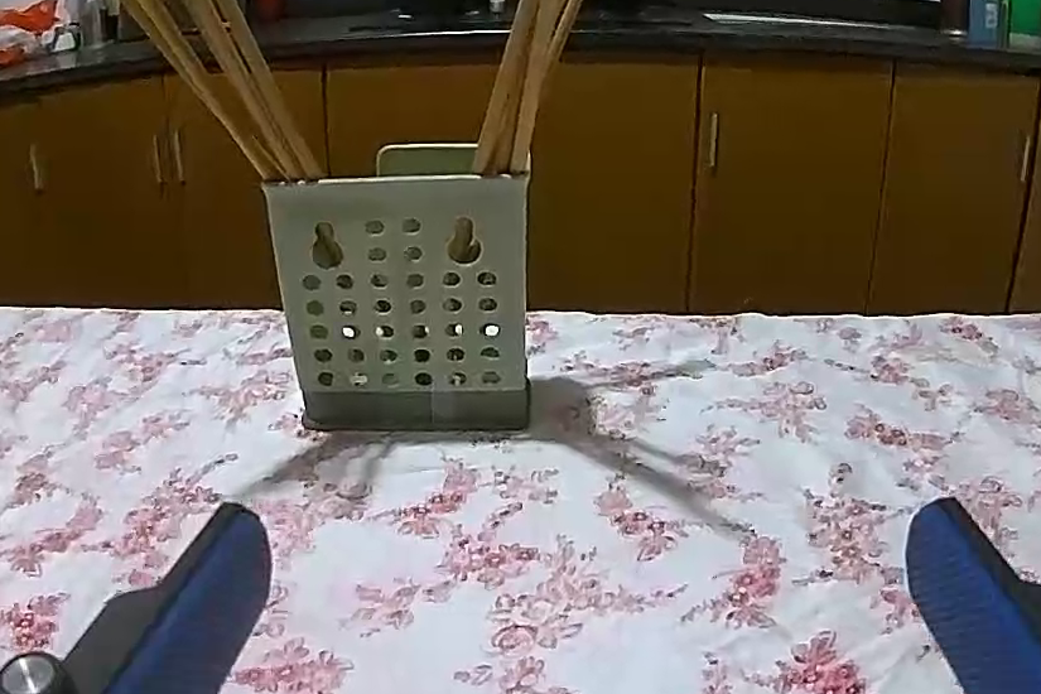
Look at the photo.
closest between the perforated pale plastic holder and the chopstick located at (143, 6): the chopstick
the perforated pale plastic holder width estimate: 12.7 cm
